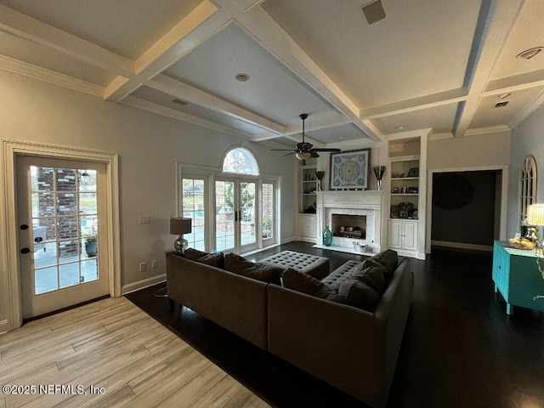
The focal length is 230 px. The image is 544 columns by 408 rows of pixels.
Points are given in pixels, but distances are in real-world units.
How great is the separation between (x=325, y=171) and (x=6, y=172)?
242 inches

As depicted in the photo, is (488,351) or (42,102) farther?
(42,102)

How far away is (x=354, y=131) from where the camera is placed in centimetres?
532

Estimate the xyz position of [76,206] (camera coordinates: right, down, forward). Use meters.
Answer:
(-2.61, 0.03, 3.10)

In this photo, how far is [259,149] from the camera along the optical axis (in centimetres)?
595

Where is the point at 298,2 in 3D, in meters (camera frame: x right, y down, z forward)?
(0.21, -1.57, 1.82)

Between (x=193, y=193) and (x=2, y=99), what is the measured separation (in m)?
2.63

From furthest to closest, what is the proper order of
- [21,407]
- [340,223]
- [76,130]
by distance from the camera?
[340,223] → [76,130] → [21,407]

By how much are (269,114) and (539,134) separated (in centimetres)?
416

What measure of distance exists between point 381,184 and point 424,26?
419 cm

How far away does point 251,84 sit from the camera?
3.10m

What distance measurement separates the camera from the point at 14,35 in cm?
196

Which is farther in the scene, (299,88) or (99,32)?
(299,88)

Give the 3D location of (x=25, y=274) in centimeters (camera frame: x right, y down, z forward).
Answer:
(-291, 83, 273)

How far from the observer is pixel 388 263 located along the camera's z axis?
2439 mm

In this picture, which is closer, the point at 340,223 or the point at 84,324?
the point at 84,324

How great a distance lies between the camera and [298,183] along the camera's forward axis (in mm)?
7465

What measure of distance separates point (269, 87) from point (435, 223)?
6.64 metres

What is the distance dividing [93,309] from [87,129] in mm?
2360

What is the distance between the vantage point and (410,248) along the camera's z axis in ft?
18.5

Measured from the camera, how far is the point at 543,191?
3215 mm

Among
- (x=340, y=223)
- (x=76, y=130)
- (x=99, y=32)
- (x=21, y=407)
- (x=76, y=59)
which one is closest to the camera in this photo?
(x=21, y=407)

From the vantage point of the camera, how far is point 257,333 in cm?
209
